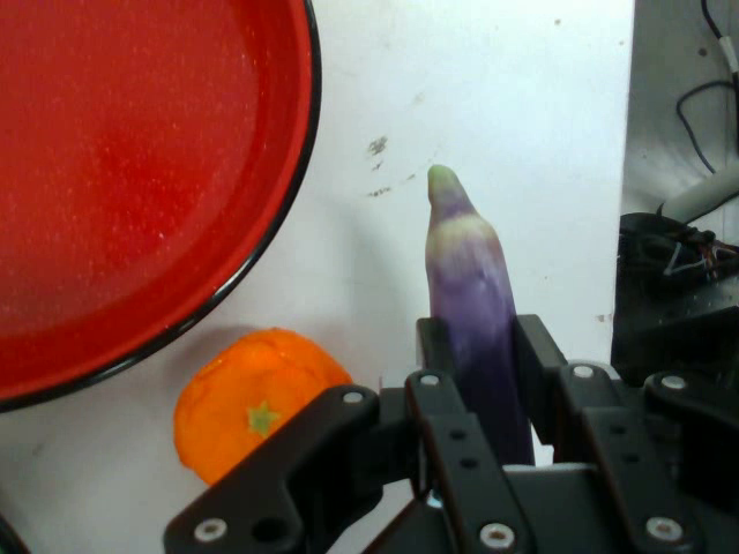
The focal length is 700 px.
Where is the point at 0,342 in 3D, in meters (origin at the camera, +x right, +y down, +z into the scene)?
(-0.126, 0.023, 0.240)

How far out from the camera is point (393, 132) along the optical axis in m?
0.302

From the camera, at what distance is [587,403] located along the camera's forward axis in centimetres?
13.7

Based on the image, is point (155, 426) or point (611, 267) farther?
point (611, 267)

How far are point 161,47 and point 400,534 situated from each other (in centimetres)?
22.6

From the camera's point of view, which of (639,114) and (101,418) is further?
(639,114)

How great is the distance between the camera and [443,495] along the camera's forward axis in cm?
10.5

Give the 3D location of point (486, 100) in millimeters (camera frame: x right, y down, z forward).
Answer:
(52, -78, 313)

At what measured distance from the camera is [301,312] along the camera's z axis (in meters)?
0.276

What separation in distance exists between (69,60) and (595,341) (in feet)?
0.773

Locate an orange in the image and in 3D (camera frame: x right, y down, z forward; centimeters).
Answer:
[258,398], at (-3.4, 3.7, 21.3)

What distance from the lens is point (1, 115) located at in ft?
0.837

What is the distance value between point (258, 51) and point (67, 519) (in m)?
0.186

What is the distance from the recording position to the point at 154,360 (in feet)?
0.853

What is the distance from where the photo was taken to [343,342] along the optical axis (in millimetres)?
277

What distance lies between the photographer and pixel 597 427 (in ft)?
0.401

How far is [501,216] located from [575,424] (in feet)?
0.586
